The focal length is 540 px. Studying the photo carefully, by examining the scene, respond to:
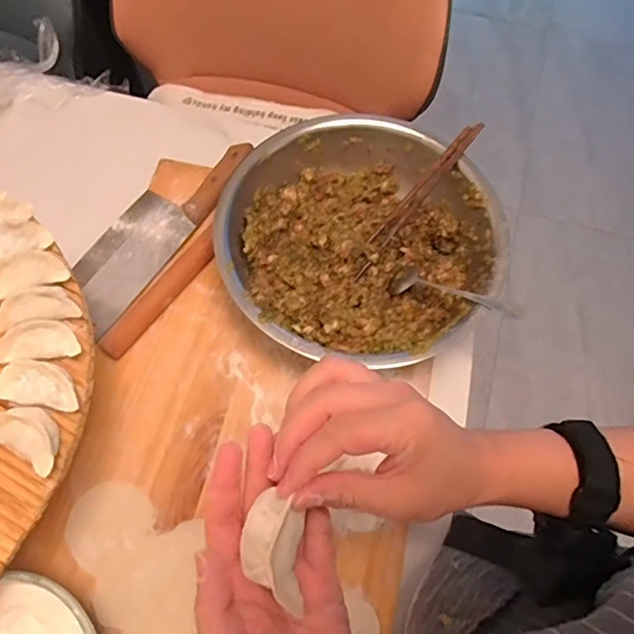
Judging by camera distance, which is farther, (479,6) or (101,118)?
(479,6)

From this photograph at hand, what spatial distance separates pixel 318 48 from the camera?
751mm

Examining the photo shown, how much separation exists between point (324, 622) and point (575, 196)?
154.2cm

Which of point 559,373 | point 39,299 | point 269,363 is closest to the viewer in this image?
point 39,299

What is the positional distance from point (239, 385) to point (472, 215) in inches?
12.22

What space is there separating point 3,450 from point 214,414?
19.4cm

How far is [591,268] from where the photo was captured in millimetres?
1476

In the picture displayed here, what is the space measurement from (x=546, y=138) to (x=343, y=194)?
1258 mm

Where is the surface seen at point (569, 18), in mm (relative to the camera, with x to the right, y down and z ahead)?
(890, -1054, 1888)

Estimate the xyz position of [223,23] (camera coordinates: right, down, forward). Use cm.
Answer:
(-13.0, -40.9, 74.5)

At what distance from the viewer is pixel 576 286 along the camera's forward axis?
1.453 meters

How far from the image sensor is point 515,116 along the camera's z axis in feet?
5.373

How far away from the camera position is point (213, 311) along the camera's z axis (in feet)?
1.947

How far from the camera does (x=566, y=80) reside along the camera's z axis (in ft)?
5.756

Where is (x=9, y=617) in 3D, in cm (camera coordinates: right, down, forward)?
(-25.0, 24.4, 43.6)

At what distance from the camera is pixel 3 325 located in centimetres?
43.7

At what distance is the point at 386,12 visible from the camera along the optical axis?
26.95 inches

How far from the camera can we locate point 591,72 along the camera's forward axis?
1.799m

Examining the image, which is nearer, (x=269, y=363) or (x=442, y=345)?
(x=442, y=345)

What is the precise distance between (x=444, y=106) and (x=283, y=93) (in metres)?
0.961

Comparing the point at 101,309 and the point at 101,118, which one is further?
the point at 101,118

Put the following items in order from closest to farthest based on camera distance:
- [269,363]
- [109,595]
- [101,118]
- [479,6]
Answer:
[109,595], [269,363], [101,118], [479,6]

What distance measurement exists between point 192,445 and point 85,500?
0.361 ft
